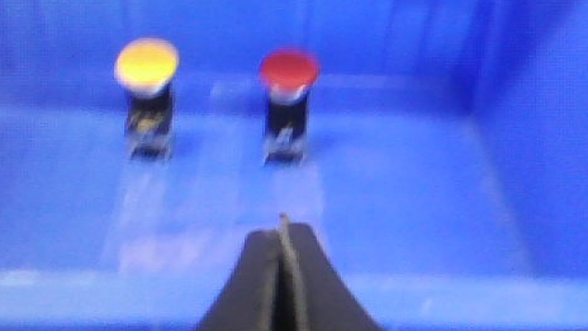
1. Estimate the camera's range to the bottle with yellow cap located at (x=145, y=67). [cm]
40.0 cm
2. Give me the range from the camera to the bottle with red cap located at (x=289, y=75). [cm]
40.4 cm
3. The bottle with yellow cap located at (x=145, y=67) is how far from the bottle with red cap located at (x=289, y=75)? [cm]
9.3 cm
